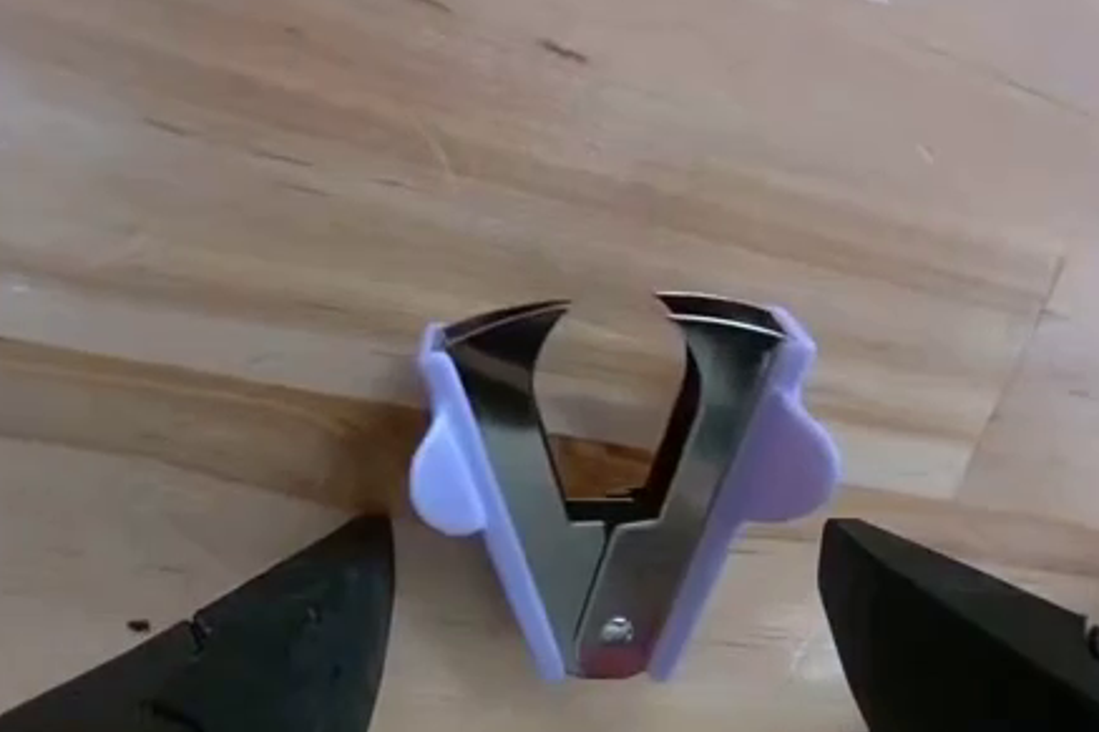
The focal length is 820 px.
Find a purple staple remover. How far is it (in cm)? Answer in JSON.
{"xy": [607, 562], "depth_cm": 10.3}
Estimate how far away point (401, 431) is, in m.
0.107
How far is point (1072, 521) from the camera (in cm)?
14.8
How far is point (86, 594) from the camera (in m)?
0.106
